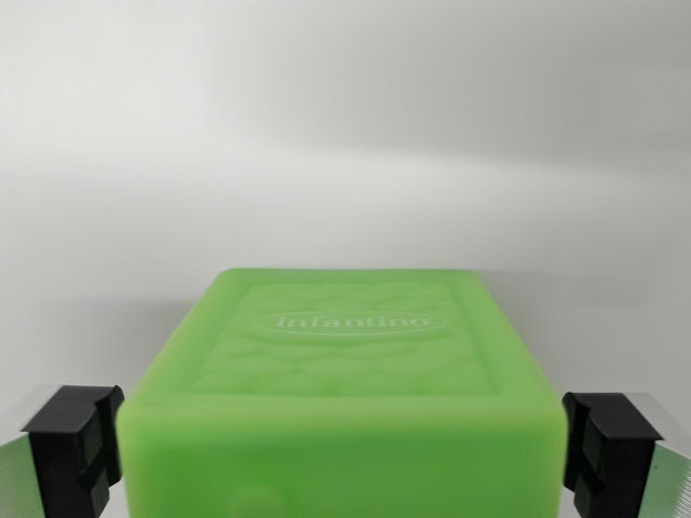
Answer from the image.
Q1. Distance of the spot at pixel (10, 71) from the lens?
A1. 0.100 m

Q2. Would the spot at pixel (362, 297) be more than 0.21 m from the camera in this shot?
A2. no

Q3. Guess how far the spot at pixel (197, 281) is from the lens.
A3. 0.111 m

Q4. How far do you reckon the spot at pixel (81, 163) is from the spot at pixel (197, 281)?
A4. 0.031 m

